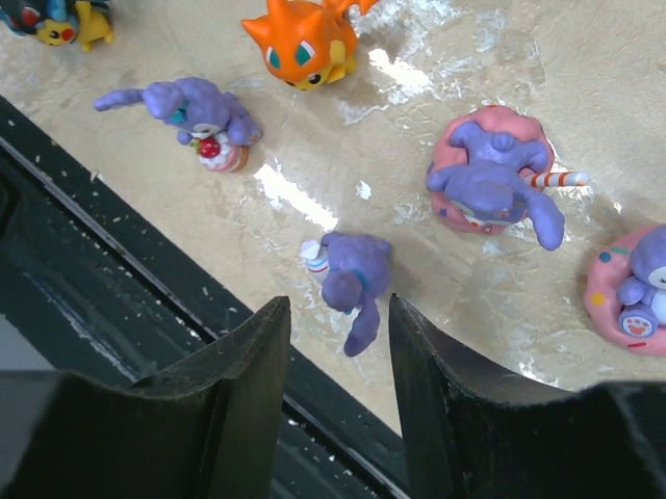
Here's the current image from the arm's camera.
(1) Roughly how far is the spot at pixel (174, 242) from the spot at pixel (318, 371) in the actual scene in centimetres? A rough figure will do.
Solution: ~13 centimetres
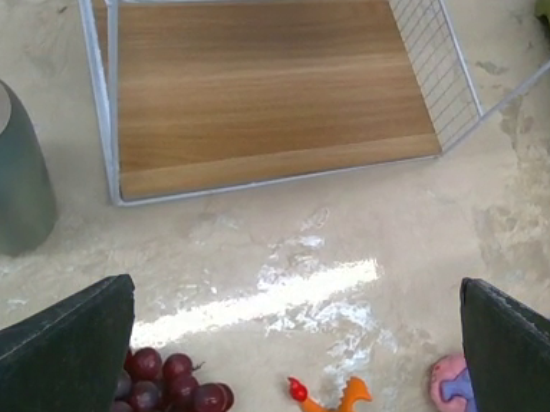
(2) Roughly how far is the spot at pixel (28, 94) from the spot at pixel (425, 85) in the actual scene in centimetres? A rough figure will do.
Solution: ~36 centimetres
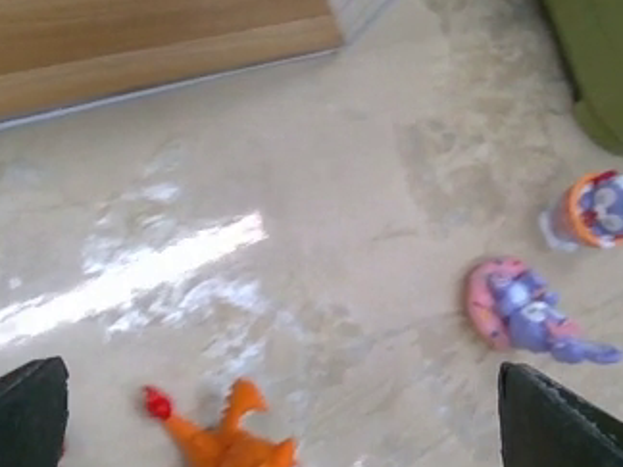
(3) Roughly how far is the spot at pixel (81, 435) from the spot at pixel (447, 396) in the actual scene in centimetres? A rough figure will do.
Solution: ~22 centimetres
